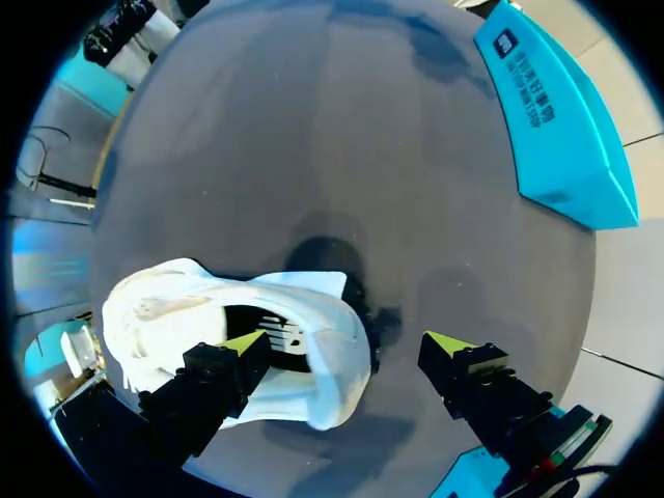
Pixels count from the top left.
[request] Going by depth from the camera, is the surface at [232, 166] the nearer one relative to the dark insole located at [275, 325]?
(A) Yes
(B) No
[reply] B
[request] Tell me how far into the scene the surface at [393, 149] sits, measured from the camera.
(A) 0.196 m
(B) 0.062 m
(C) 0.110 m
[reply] A
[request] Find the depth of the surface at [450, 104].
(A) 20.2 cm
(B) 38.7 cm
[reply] A
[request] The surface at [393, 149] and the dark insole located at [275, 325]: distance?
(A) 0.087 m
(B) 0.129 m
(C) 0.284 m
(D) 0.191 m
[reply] D
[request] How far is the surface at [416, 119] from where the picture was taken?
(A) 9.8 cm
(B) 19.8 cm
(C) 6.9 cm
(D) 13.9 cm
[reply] B
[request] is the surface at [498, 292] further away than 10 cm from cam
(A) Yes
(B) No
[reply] A
